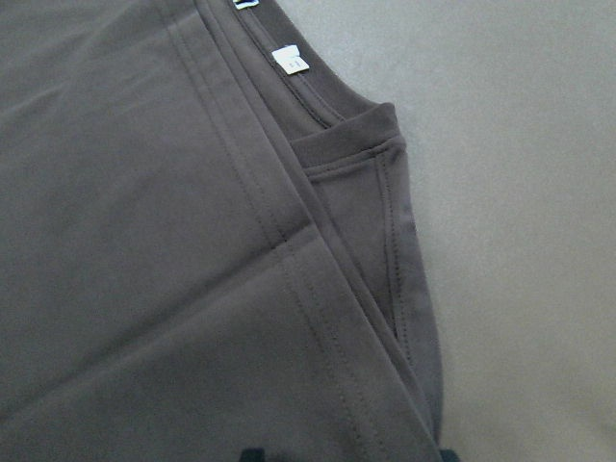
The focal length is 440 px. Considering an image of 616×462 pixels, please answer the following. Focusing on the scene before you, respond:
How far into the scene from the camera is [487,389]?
157mm

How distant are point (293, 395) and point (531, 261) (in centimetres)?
10.5

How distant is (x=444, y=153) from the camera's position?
198 millimetres

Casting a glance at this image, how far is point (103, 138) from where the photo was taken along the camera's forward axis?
226mm

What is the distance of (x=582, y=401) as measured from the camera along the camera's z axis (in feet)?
0.496

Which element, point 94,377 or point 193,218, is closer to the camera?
point 94,377

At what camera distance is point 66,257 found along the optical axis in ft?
0.659

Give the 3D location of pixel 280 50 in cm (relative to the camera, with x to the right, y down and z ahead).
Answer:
(-1.5, -9.4, 23.3)

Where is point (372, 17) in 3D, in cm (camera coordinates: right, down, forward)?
(3.3, -11.3, 23.7)

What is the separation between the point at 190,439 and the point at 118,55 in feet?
0.671

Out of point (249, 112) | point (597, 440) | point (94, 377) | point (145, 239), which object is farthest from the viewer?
point (249, 112)

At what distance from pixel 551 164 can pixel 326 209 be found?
97 millimetres

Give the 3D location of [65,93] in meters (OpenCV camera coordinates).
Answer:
(-0.133, -0.074, 0.242)

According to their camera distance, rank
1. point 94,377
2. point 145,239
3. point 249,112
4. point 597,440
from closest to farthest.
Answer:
point 597,440 → point 94,377 → point 145,239 → point 249,112

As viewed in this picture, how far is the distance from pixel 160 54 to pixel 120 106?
0.124 ft

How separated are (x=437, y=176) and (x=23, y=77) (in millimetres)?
235

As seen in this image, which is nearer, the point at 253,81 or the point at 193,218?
the point at 193,218

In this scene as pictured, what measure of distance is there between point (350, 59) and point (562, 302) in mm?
149

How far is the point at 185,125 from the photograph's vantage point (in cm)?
22.3

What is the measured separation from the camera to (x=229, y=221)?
7.76 inches

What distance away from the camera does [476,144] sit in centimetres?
19.7

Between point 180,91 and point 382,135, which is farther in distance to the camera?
point 180,91

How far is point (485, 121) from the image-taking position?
0.201 metres
